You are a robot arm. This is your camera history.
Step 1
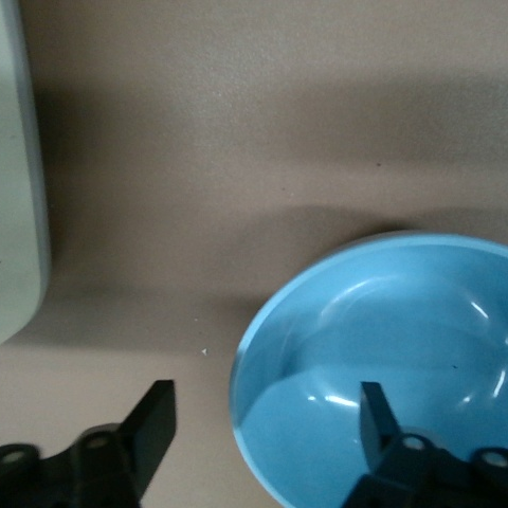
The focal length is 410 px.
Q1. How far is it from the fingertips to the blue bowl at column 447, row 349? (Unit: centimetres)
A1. 8.4 centimeters

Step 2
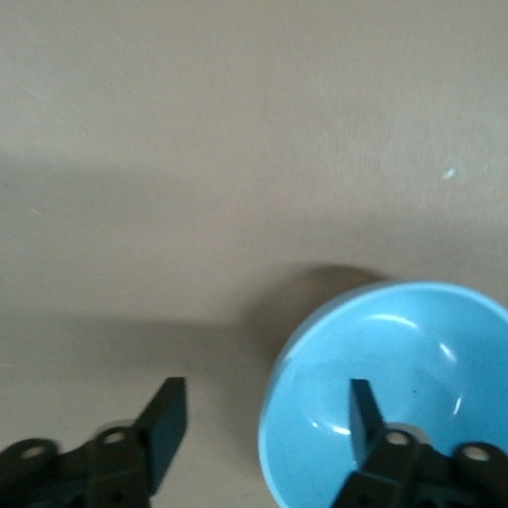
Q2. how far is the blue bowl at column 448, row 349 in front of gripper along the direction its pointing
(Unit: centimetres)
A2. 4.7 centimeters

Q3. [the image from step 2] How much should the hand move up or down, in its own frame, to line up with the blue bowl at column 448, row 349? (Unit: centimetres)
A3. up 1.1 centimeters

